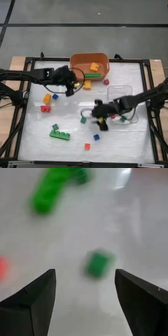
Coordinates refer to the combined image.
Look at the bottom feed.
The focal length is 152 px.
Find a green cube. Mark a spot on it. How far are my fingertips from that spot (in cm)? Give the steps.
Where the fingertips would meet: pixel (86, 278), depth ~ 10.9 cm
Green cube: pixel (99, 263), depth ~ 20.6 cm
Forward = object depth - fingertip depth = 20.6 - 10.9 = 9.7 cm
Right of the fingertips ~ 2.7 cm
Down from the fingertips ~ -0.3 cm
Total distance = sqrt(forward**2 + right**2 + down**2) = sqrt(9.7**2 + 2.7**2 + (-0.3)**2) = 10.1 cm
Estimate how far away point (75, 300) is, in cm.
22.1
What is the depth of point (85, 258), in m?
0.246
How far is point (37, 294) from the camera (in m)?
0.069
